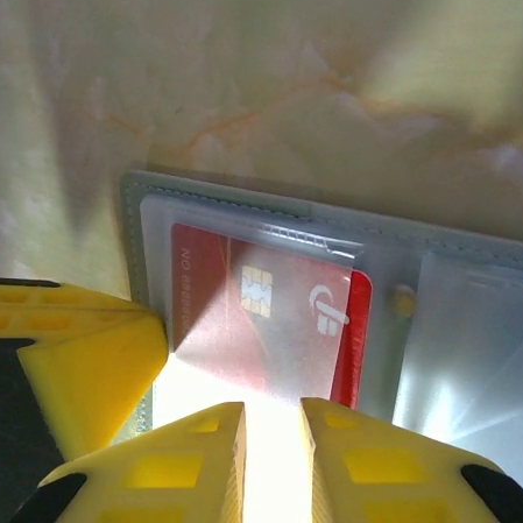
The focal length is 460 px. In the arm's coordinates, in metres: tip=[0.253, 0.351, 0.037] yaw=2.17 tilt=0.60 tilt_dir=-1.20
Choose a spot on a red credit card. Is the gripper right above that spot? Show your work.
Red credit card: at (261, 315)
Where the gripper would land: (307, 385)
Offset right in the image ≈ -0.011 m
Offset up in the image ≈ 0.015 m
Image right, in the arm's axes = (cos(yaw), sin(yaw)) = (cos(2.17), sin(2.17)) = (-0.564, 0.826)
Image up, in the arm's axes = (-sin(yaw), cos(yaw)) = (-0.826, -0.564)
Move = offset right × image right + offset up × image up = -0.011 × (-0.564, 0.826) + 0.015 × (-0.826, -0.564) = (-0.006, -0.018) m
Goal = tip + move = (0.253, 0.351) + (-0.006, -0.018) = (0.247, 0.333) m
Distance to move = √((-0.006)² + (-0.018)²) = 0.019 m
Lined up (within 0.02 m)? 0.019 < 0.02, so yes
